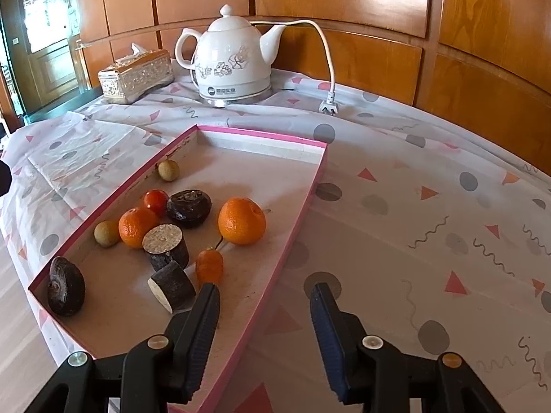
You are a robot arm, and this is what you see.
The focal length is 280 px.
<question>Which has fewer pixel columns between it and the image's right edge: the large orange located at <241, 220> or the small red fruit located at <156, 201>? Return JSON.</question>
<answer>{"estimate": "the large orange"}</answer>
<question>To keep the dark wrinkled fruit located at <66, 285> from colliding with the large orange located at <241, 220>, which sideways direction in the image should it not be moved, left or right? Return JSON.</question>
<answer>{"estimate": "right"}</answer>
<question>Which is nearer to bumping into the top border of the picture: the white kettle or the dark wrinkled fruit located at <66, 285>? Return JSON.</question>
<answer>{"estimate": "the white kettle"}</answer>
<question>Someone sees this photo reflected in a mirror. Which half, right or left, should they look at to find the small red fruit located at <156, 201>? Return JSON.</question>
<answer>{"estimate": "right"}</answer>
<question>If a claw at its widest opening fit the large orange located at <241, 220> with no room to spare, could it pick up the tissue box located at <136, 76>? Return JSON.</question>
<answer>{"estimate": "no"}</answer>
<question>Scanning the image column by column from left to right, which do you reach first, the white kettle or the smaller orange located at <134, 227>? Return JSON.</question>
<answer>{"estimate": "the smaller orange"}</answer>
